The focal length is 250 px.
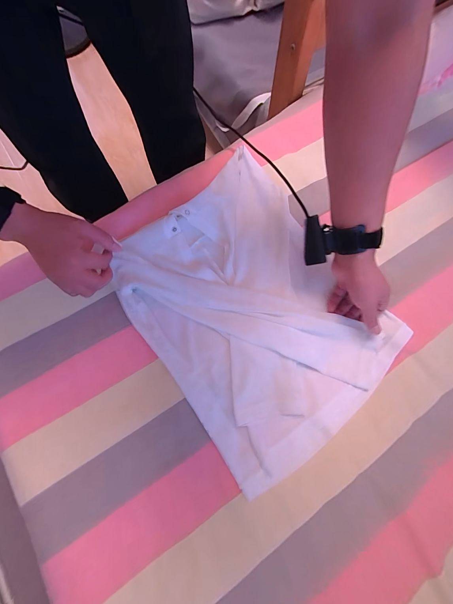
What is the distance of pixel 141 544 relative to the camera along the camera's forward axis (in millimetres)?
345

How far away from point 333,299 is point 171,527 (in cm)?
43.0

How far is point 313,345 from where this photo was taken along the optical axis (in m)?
0.426

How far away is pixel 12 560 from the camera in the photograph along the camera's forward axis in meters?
0.456

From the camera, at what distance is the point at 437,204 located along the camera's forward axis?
1.715ft

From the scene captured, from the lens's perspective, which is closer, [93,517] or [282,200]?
[93,517]

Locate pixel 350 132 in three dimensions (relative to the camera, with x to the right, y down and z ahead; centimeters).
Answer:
(13.5, -18.5, 27.6)

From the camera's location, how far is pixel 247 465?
0.370 metres

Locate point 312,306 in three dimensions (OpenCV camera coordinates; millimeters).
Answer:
(153, 8, 450)

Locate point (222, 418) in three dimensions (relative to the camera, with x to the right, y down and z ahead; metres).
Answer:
(-0.006, 0.181, 0.395)

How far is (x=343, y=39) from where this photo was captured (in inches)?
9.19

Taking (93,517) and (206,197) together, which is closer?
(93,517)

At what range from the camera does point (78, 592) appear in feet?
1.055

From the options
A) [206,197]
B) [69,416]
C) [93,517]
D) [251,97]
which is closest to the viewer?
[93,517]

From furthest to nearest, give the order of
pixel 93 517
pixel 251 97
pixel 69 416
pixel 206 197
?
pixel 251 97 → pixel 206 197 → pixel 69 416 → pixel 93 517

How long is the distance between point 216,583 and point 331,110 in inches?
23.23

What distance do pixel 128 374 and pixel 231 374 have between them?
0.169 metres

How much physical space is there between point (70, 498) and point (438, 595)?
1.691 ft

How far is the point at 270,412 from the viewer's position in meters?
0.399

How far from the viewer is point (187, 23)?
1.477 feet

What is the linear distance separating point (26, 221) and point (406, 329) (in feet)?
1.970

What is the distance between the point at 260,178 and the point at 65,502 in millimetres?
622
